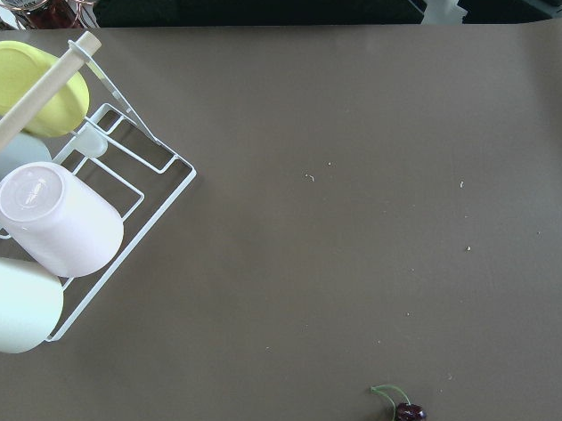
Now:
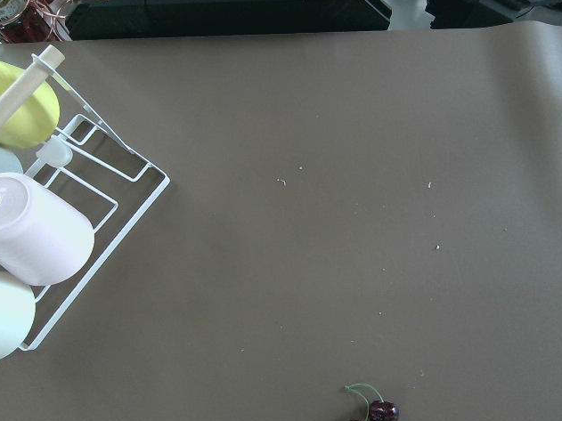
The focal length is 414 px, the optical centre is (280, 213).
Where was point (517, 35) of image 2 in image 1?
[557, 32]
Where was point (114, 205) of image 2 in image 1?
[140, 196]
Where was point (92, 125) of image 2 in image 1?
[118, 114]
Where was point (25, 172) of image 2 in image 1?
[53, 161]
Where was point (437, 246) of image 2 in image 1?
[468, 248]
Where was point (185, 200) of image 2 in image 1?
[212, 194]
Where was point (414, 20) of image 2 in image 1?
[445, 14]
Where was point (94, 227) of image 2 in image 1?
[122, 219]
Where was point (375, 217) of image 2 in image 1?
[405, 216]
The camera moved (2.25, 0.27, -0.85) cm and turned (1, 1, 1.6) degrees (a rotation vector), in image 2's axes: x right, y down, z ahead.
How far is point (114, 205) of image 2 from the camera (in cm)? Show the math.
In image 1: (140, 196)
Lens distortion: small
Without the rotation = (140, 196) rotated by (-1, -1, -1.6) degrees = (132, 207)
Disparity in x = 132 - 114 = 18 px
Pixels from centre = 132 - 280 = -148 px
Depth = (focal length × move right - pixels from centre × move ahead) / disparity = (414 × 2.25 - (-148) × (-0.85)) / 18 = (931.5 - 125.8) / 18 = 805.7 / 18 = 44.8 cm
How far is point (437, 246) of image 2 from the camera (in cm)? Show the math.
In image 1: (468, 248)
Lens distortion: small
Without the rotation = (468, 248) rotated by (-1, -1, -1.6) degrees = (461, 250)
Disparity in x = 461 - 437 = 24 px
Pixels from centre = 461 - 280 = 181 px
Depth = (focal length × move right - pixels from centre × move ahead) / disparity = (414 × 2.25 - 181 × (-0.85)) / 24 = (931.5 - (-153.85)) / 24 = 1085.35 / 24 = 45.2 cm
